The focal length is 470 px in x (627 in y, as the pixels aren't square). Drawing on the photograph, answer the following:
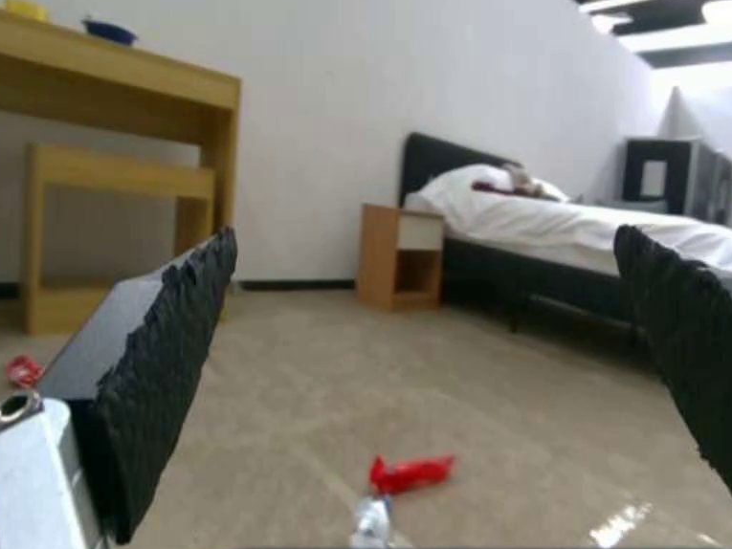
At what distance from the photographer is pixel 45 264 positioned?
2.049 meters

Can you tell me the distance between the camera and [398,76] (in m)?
3.091

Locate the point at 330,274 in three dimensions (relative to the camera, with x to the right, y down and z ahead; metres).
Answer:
(-0.218, -0.001, 2.956)

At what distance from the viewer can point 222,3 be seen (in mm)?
2357

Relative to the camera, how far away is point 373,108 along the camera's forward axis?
3.004 metres

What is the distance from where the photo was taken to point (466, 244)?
2.804 meters

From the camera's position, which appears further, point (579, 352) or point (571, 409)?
point (579, 352)

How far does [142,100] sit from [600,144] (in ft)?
14.818

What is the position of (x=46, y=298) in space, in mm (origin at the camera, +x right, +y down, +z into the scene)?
(-1095, 60, 1662)

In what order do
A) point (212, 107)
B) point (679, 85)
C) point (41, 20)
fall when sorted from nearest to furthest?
point (41, 20) → point (212, 107) → point (679, 85)

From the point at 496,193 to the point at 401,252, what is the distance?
24.69 inches

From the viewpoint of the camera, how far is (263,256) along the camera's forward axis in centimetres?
267.0

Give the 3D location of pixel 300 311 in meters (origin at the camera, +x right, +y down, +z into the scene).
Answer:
(-0.328, 0.138, 2.417)

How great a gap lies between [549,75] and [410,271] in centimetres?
236.4

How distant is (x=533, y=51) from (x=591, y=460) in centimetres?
334.6

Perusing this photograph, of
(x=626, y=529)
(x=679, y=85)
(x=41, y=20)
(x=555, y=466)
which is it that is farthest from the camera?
(x=679, y=85)

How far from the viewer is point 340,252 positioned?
2986mm

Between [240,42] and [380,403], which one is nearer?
[380,403]

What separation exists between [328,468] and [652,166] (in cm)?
513.4

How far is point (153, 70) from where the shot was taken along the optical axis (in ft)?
5.977

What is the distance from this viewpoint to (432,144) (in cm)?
332.9

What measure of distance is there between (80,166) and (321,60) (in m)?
1.443
